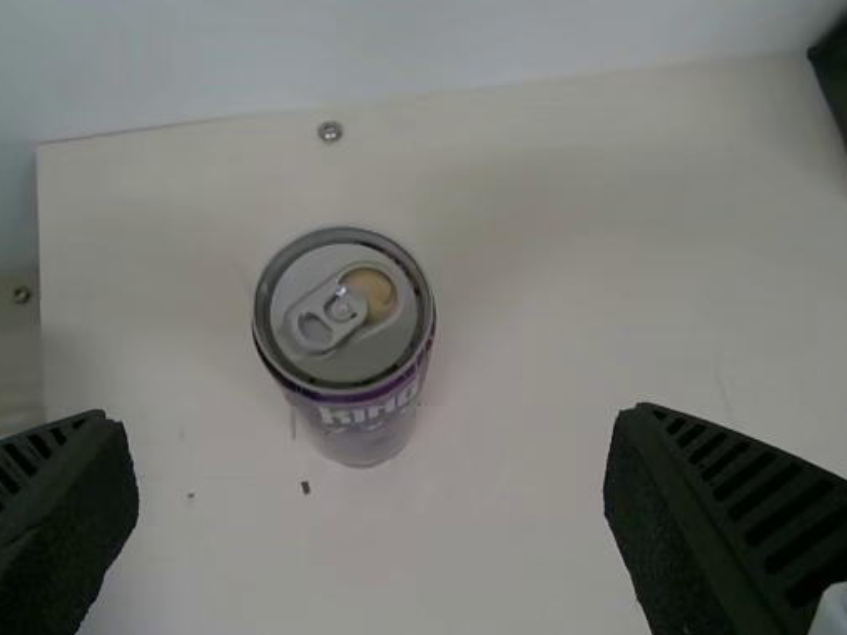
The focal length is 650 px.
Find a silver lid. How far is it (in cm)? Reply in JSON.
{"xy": [343, 313], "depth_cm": 19.4}
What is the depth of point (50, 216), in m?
0.361
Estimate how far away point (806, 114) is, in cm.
40.8
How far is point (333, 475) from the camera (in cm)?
33.0
